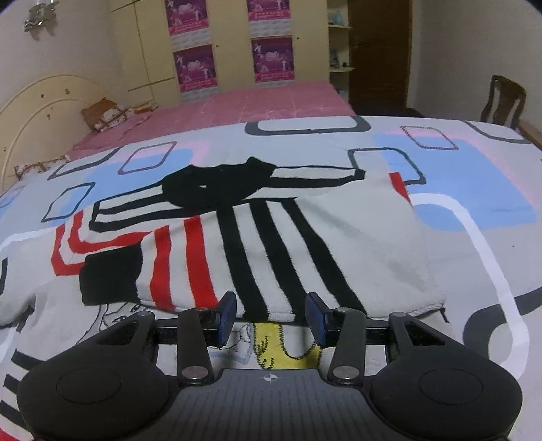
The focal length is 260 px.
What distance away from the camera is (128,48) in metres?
1.804

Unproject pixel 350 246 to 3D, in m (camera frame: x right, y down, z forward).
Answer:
(0.075, 0.024, 0.235)

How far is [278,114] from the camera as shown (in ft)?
4.038

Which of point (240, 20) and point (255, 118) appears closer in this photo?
point (255, 118)

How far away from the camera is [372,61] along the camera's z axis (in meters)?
2.423

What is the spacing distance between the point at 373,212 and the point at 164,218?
24.3 centimetres

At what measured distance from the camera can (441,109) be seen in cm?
218.9

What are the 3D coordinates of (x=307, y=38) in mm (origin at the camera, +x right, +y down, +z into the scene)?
(338, -1709, 1962)

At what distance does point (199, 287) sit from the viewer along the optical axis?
0.212 m

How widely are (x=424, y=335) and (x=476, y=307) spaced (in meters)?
0.173

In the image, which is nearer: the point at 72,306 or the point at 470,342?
the point at 470,342

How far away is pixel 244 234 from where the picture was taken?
10.15 inches

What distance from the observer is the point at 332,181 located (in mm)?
321

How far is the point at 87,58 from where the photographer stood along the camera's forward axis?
1380 mm

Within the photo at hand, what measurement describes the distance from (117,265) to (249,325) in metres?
0.150

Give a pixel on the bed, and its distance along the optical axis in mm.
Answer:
[477,239], 232 mm

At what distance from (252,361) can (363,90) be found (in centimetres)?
320.3

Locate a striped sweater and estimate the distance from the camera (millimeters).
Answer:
[271,246], 243 millimeters

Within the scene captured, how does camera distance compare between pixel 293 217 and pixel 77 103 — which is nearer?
pixel 293 217
